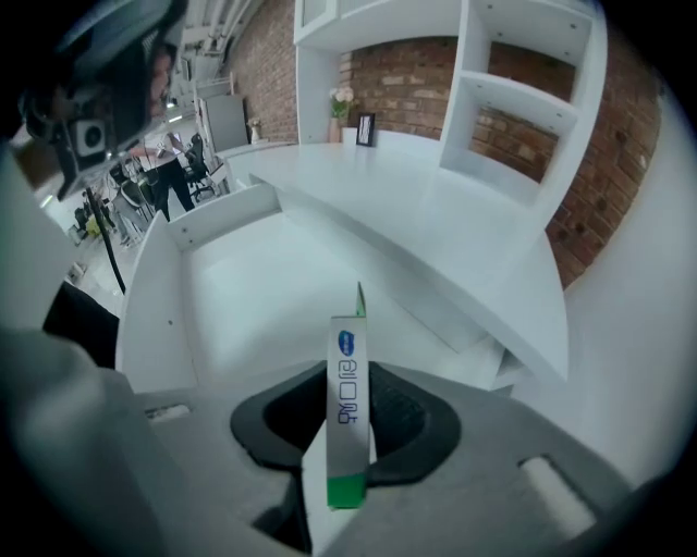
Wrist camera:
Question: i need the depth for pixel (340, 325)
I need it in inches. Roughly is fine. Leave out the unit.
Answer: 4

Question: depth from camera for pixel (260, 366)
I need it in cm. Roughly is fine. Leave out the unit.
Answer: 17

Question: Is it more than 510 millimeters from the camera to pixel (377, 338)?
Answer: No.

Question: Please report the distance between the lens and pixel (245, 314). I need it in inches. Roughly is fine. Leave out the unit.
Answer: 8

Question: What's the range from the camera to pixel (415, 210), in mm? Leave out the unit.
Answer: 165

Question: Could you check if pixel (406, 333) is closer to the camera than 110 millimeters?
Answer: No.

